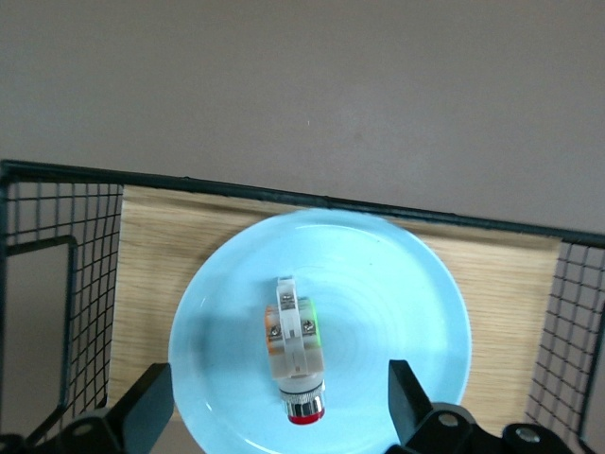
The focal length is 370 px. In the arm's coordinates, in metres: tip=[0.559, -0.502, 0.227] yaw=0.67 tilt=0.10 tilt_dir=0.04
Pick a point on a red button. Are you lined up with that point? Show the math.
Red button: pixel (295, 350)
Going straight down, the gripper lands at: (281, 336)
Gap right in the image ≈ 0.007 m
Gap up in the image ≈ -0.007 m
Image right, in the arm's axes = (cos(yaw), sin(yaw)) = (cos(0.67), sin(0.67)) = (0.784, 0.621)
Image up, in the arm's axes = (-sin(yaw), cos(yaw)) = (-0.621, 0.784)
Move = gap right × image right + gap up × image up = 0.007 × (0.784, 0.621) + (-0.007) × (-0.621, 0.784) = (0.010, -0.001) m
Target = tip + move = (0.559, -0.502) + (0.010, -0.001) = (0.569, -0.503) m
Length of the move = √(0.010² + (-0.001)²) = 0.010 m
Lined up (within 0.02 m)? 0.010 < 0.02, so yes
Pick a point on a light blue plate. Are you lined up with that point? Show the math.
Light blue plate: pixel (397, 312)
Going straight down, the gripper lands at: (281, 336)
Gap right in the image ≈ 0.075 m
Gap up in the image ≈ -0.002 m
Image right, in the arm's axes = (cos(yaw), sin(yaw)) = (cos(0.67), sin(0.67)) = (0.784, 0.621)
Image up, in the arm's axes = (-sin(yaw), cos(yaw)) = (-0.621, 0.784)
Move = gap right × image right + gap up × image up = 0.075 × (0.784, 0.621) + (-0.002) × (-0.621, 0.784) = (0.060, 0.045) m
Target = tip + move = (0.559, -0.502) + (0.060, 0.045) = (0.619, -0.457) m
Length of the move = √(0.060² + 0.045²) = 0.075 m
Lined up (within 0.02 m)? 0.075 ≥ 0.02, so no
